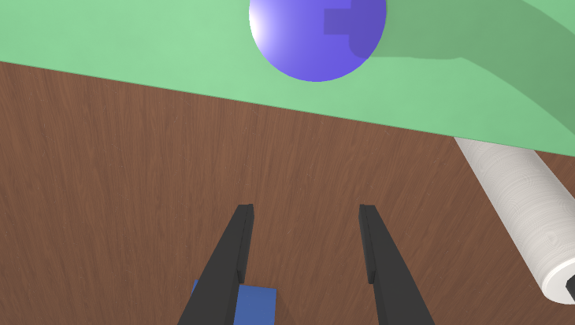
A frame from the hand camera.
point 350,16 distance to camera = 28 centimetres
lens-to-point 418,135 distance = 130 centimetres
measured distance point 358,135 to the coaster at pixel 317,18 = 105 centimetres
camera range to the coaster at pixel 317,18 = 28 centimetres
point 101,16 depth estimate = 29 centimetres
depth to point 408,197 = 147 centimetres
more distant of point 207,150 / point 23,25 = Point 207,150
